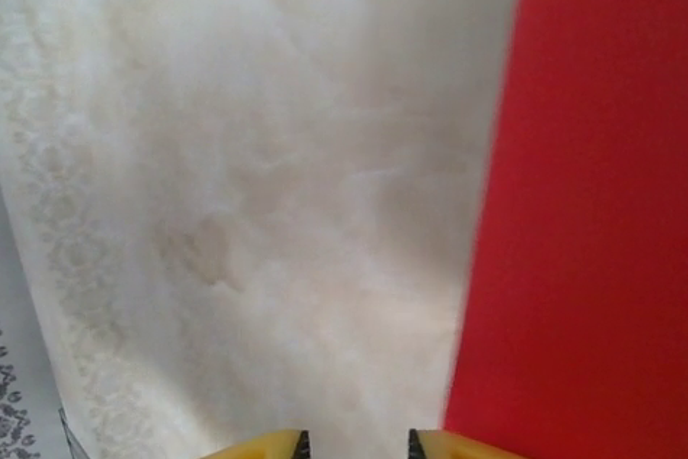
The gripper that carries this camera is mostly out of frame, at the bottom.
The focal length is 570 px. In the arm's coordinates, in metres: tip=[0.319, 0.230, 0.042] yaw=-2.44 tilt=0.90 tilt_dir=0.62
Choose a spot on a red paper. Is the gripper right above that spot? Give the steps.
Red paper: pixel (646, 178)
Spot straight below the gripper: (457, 401)
Gap right in the picture ≈ 0.025 m
Gap up in the picture ≈ 0.048 m
Picture right, in the arm's axes = (cos(yaw), sin(yaw)) = (cos(-2.44), sin(-2.44)) = (-0.764, -0.645)
Picture up, in the arm's axes = (-sin(yaw), cos(yaw)) = (0.645, -0.764)
Move = gap right × picture right + gap up × picture up = 0.025 × (-0.764, -0.645) + 0.048 × (0.645, -0.764) = (0.012, -0.053) m
Goal = tip + move = (0.319, 0.230) + (0.012, -0.053) = (0.331, 0.177) m
Length of the move = √(0.012² + (-0.053)²) = 0.054 m
Lined up (within 0.02 m)? 0.054 ≥ 0.02, so no
